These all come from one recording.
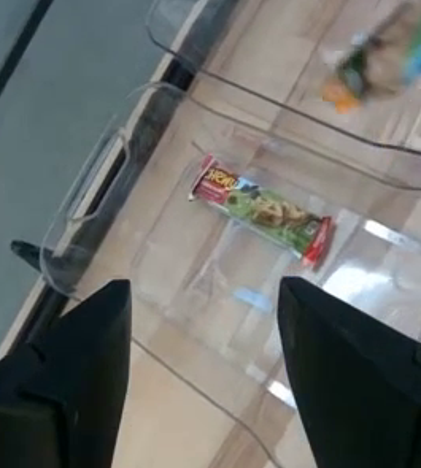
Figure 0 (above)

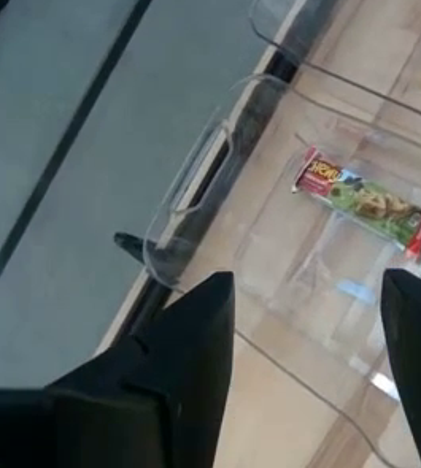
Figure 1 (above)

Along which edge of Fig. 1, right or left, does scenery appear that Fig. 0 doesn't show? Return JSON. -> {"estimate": "left"}
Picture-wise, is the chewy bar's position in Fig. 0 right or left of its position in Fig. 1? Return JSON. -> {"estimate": "left"}
